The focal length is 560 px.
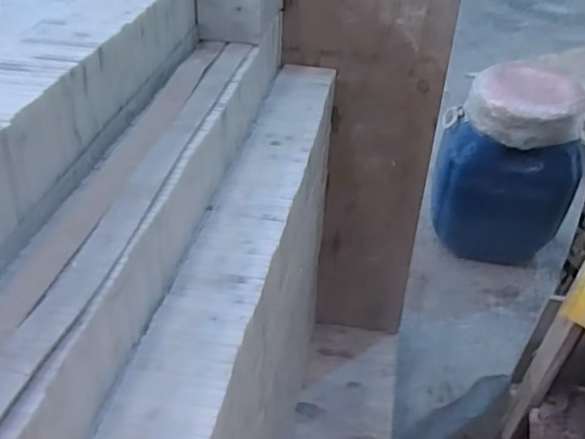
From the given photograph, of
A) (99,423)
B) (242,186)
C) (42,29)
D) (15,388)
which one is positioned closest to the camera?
(15,388)

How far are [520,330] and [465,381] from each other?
23.6 cm

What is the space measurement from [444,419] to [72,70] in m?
1.249

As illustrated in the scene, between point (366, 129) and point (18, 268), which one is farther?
point (366, 129)

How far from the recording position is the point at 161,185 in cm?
60.9

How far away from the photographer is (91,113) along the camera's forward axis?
0.631 m

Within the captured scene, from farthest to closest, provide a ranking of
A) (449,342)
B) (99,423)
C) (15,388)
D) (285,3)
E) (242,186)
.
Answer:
1. (449,342)
2. (285,3)
3. (242,186)
4. (99,423)
5. (15,388)

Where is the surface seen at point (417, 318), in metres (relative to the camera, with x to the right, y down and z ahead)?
(0.379, 0.299, 1.680)

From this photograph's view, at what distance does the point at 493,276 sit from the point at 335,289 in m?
0.726

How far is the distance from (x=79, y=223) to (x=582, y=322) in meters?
0.783

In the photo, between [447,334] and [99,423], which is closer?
[99,423]

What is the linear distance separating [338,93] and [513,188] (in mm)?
801

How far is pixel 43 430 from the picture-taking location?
40.8 centimetres

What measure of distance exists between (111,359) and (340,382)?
2.756ft

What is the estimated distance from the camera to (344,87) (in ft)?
3.609

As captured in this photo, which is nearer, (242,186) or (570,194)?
(242,186)

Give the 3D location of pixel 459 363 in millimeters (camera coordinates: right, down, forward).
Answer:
(473, 407, 1566)

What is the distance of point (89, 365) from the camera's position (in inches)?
18.90

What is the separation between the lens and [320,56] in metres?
1.077

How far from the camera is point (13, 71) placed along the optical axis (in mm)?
577

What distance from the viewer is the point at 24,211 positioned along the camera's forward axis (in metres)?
0.536

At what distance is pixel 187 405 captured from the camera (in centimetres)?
51.1

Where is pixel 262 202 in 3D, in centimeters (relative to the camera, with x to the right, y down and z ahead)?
(-4.1, -2.2, 74.9)
